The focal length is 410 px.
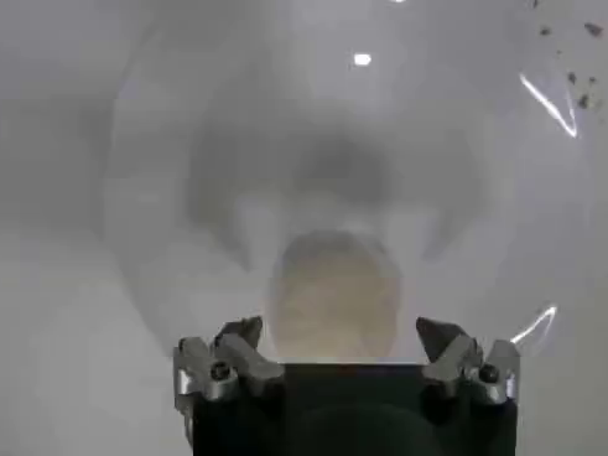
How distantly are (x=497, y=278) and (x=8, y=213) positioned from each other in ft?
1.09

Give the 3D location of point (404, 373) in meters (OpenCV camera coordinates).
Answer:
(0.034, 0.049, 0.135)

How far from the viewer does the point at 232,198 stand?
0.27m

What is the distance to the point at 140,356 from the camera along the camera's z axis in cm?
26.8

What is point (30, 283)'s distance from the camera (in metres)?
0.26

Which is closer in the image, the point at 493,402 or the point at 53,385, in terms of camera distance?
the point at 493,402

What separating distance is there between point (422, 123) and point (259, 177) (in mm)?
123

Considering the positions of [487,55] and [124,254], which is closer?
[124,254]

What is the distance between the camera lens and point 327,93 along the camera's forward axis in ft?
0.92

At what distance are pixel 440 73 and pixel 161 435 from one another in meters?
0.31

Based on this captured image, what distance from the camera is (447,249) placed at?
29.5 cm

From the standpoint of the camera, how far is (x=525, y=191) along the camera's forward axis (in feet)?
0.97

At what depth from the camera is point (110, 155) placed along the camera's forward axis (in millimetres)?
249

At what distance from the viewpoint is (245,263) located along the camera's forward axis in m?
0.28

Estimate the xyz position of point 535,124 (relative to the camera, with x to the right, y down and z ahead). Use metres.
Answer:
(0.170, -0.076, 0.293)

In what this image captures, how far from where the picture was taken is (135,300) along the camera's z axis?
10.05 inches

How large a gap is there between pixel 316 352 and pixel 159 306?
0.349ft

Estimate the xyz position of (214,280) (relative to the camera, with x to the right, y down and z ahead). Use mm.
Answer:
(-58, 35, 272)

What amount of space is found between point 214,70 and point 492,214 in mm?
218

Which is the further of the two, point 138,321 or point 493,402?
point 138,321

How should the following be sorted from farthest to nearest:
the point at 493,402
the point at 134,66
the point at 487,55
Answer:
1. the point at 487,55
2. the point at 134,66
3. the point at 493,402

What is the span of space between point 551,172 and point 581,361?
151mm

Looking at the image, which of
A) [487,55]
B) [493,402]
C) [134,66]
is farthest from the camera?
[487,55]
